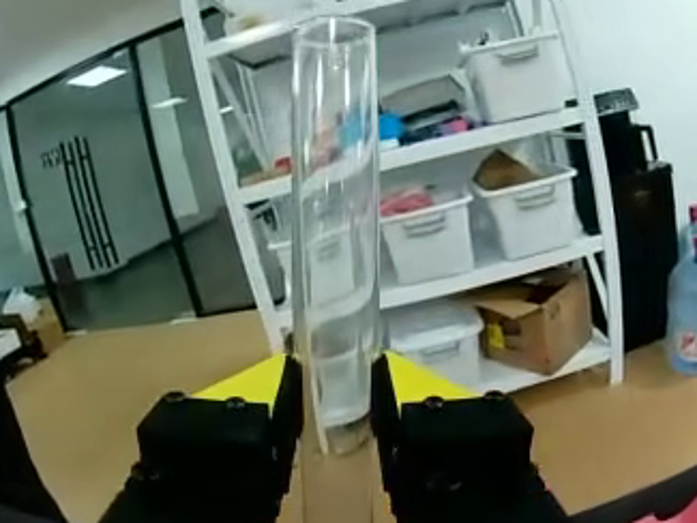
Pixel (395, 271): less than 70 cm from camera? no
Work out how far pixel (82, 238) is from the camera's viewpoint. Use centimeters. 348.6 cm
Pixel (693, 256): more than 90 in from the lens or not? no
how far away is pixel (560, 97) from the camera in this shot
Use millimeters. 1159 mm
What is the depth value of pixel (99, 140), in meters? 3.233 m
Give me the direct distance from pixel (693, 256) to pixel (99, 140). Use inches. 154.7 in
